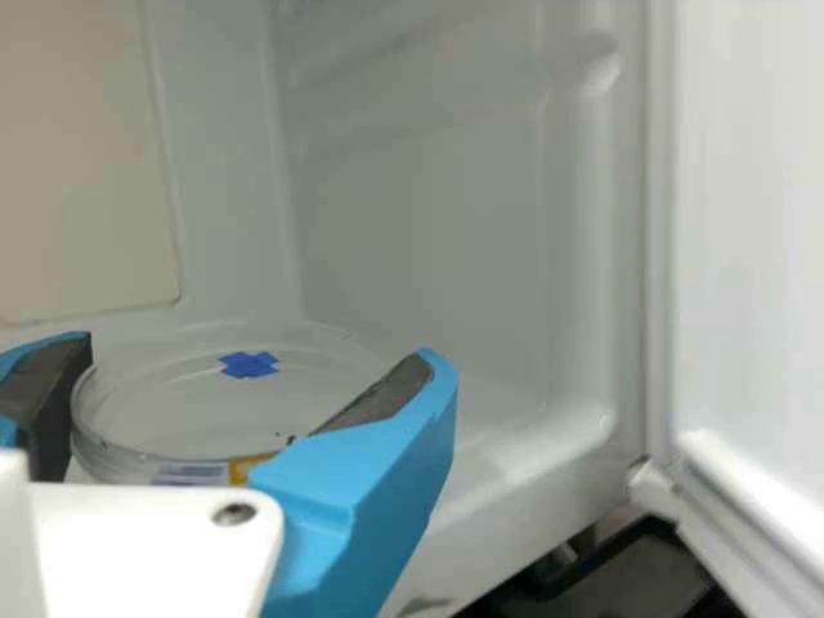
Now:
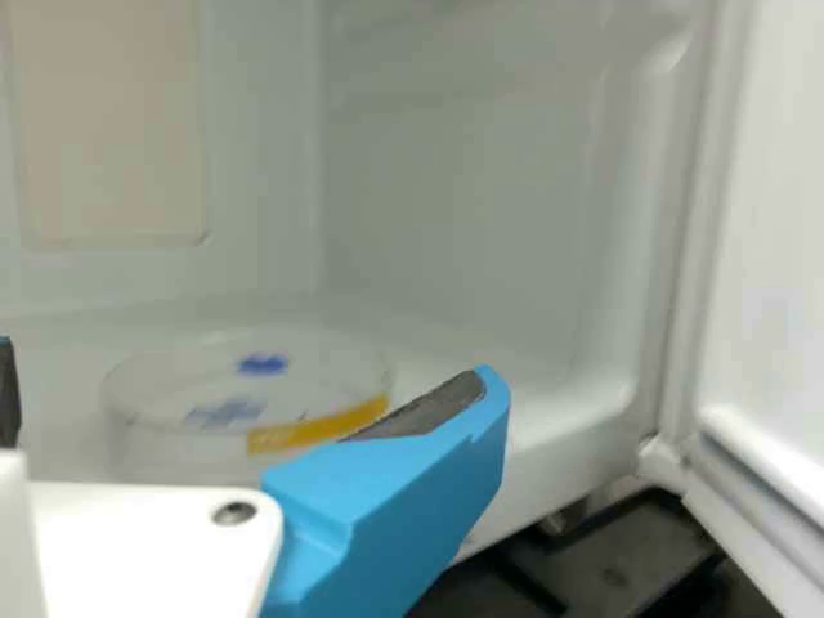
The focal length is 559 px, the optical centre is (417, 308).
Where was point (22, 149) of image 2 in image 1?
out of view
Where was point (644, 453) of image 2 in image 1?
[635, 481]
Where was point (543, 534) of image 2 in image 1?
[536, 583]
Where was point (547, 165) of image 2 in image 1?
[503, 194]
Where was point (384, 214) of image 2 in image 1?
[357, 254]
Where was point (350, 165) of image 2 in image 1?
[320, 208]
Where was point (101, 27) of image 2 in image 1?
[56, 103]
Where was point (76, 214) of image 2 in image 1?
[49, 289]
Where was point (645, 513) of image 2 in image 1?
[643, 545]
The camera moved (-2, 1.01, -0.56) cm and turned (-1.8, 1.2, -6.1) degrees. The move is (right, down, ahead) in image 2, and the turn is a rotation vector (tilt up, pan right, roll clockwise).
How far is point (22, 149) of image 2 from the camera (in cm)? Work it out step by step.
Match in image 1: out of view, so can't triangulate
Depth ≈ 31.3 cm
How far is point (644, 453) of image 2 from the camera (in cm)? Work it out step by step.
Match in image 1: (635, 481)
Lens distortion: small
Without the rotation = (635, 481) rotated by (1.8, -1.2, 6.1) degrees = (601, 482)
Disparity in x = 601 - 644 = -43 px
Pixels from centre = 601 - 417 = 184 px
Depth = (focal length · move right - pixels from centre · move ahead) / disparity = (559 · (-2) - 184 · (-0.56)) / (-43) = (-1118 - (-103.04)) / (-43) = -1014.96 / (-43) = 23.6 cm
